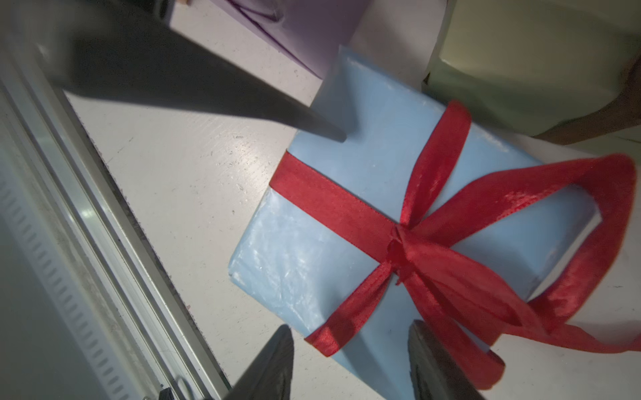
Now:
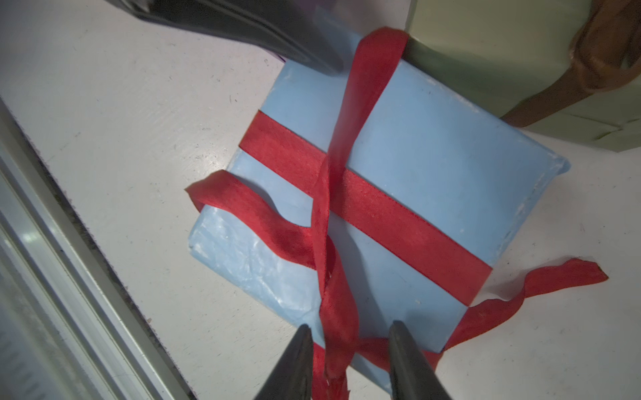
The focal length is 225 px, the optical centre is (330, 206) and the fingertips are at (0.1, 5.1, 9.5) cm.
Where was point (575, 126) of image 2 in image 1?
[626, 148]
